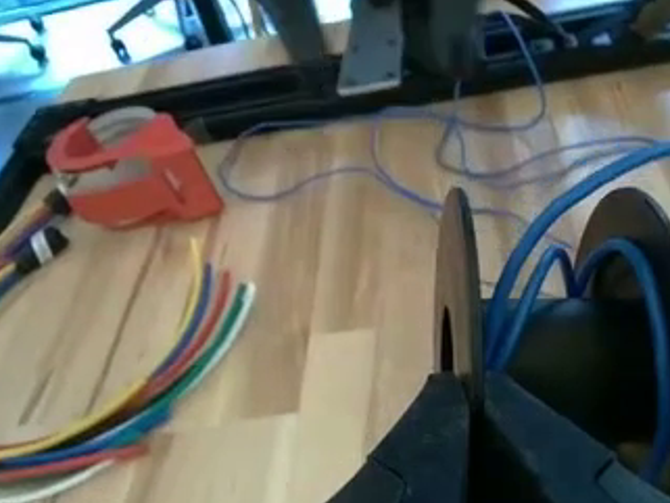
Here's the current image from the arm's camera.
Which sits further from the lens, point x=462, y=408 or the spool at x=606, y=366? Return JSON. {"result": "spool at x=606, y=366"}
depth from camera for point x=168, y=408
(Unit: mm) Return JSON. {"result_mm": 391}
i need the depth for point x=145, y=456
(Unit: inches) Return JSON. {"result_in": 14.7}
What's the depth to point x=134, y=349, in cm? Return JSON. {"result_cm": 43.6}
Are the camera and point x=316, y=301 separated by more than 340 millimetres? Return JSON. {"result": true}
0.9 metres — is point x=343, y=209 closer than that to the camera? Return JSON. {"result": true}
